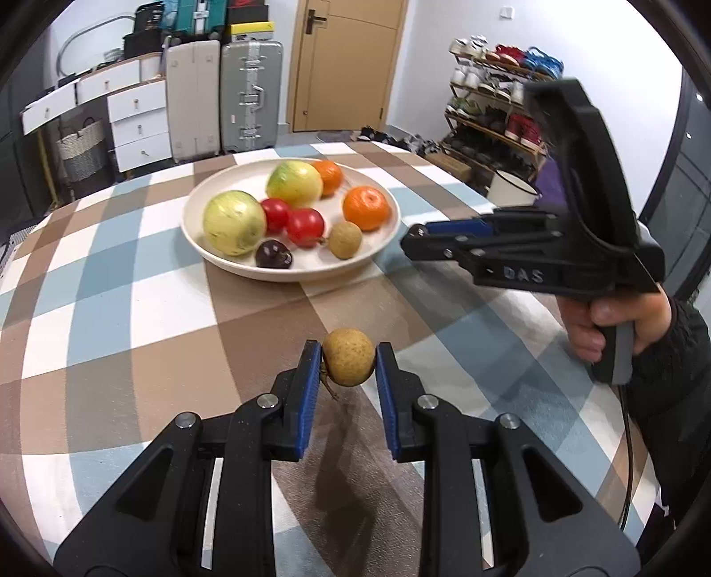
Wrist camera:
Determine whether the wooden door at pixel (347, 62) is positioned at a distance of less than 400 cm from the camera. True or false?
true
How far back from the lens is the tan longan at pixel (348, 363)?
11.1 cm
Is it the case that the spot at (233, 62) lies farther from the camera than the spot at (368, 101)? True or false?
false
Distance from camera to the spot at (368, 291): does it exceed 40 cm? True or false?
false
